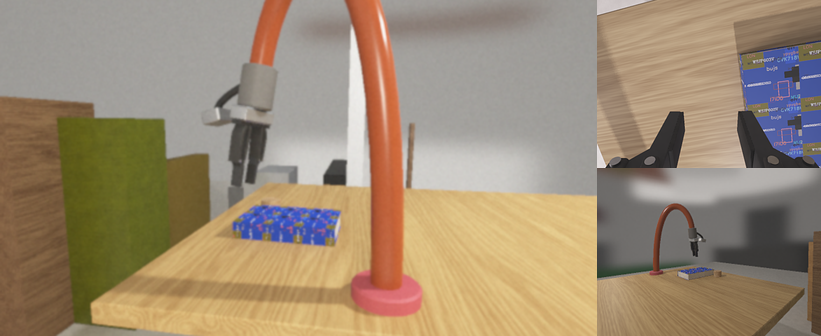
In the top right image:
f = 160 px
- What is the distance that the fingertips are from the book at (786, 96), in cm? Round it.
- 12 cm
